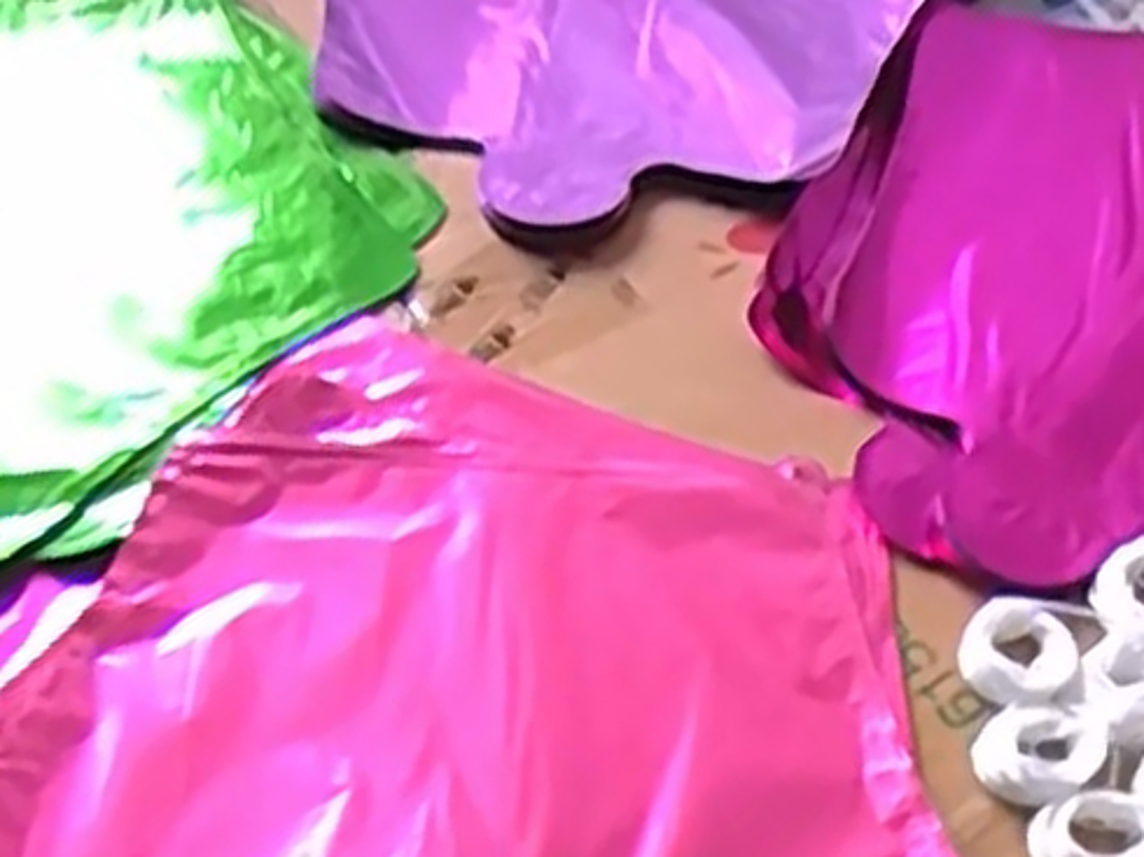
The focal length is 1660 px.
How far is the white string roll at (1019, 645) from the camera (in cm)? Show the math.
Endpoints: (956, 653), (1081, 653)
Actual span ~ 2.9 cm
Span in the image = 1081 - 956 = 125 px
Depth = focal length * actual span / span in the image = 1660 * 2.9 / 125 = 38.5 cm
